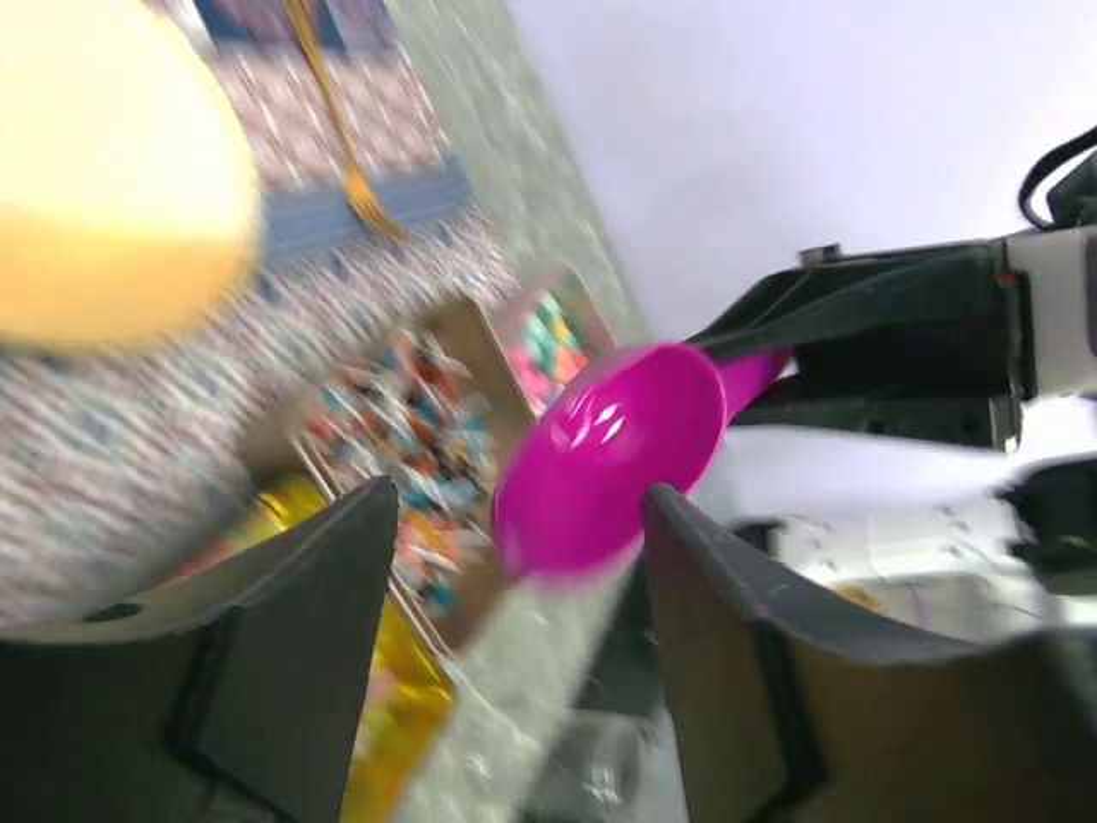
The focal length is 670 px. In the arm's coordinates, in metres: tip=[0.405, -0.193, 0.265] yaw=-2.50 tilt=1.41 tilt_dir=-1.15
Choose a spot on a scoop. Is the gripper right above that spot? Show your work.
Scoop: at (609, 455)
Going straight down, the gripper lands at: (61, 588)
Offset right in the picture ≈ 0.081 m
Offset up in the picture ≈ 0.040 m
Picture right, in the arm's axes = (cos(yaw), sin(yaw)) = (cos(-2.50), sin(-2.50)) = (-0.801, -0.598)
Picture up, in the arm's axes = (-sin(yaw), cos(yaw)) = (0.598, -0.801)
Move = offset right · picture right + offset up · picture up = 0.081 · (-0.801, -0.598) + 0.040 · (0.598, -0.801) = (-0.041, -0.080) m
Goal = tip + move = (0.405, -0.193) + (-0.041, -0.080) = (0.364, -0.273) m
Length of the move = √((-0.041)² + (-0.080)²) = 0.090 m
Lined up (within 0.02 m)? 0.090 ≥ 0.02, so no
